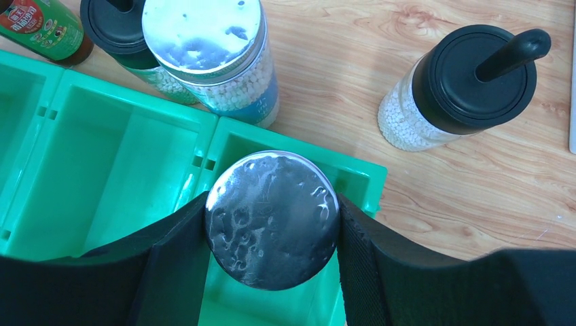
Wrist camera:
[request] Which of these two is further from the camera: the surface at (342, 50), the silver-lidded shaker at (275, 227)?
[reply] The surface at (342, 50)
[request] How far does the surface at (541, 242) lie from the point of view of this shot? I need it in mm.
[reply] 260 mm
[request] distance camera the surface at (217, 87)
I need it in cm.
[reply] 14.9 cm
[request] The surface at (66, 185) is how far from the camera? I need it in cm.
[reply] 23.1 cm
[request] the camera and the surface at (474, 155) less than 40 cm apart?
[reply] Yes
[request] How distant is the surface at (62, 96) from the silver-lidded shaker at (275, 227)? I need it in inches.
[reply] 7.7 in
